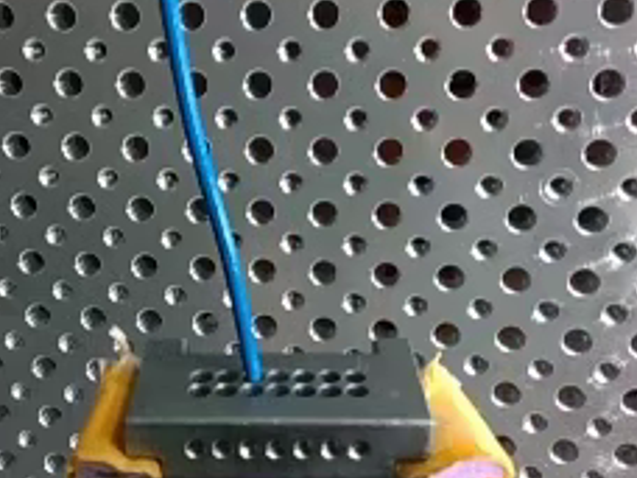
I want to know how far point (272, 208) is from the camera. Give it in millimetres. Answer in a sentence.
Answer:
The distance between the lens and point (272, 208) is 273 millimetres.
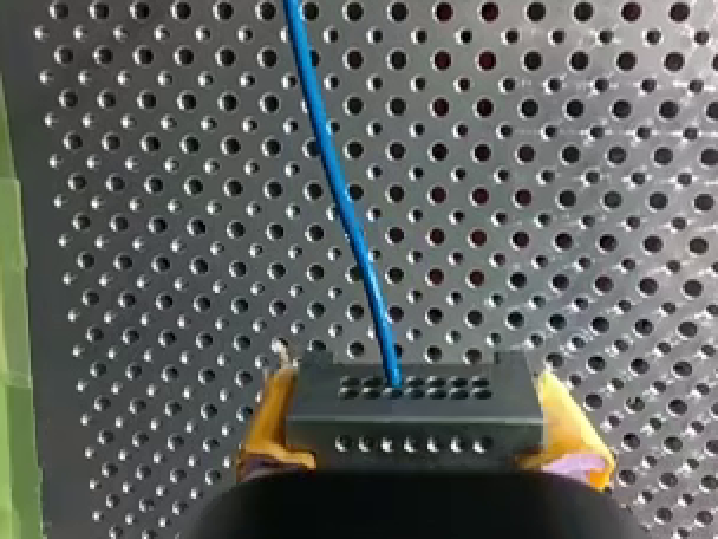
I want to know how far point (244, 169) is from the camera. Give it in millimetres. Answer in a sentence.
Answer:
The distance between the lens and point (244, 169) is 350 millimetres.
